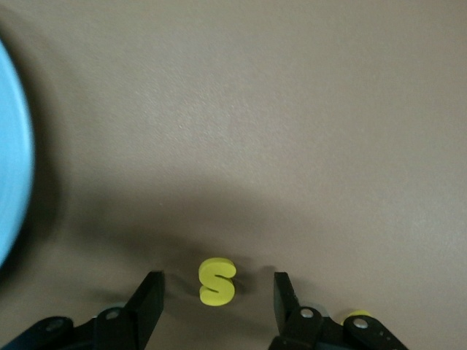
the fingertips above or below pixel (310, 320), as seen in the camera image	above
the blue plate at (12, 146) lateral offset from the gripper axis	left: 90 millimetres
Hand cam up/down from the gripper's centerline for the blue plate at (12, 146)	up
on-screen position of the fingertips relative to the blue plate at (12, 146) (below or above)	below
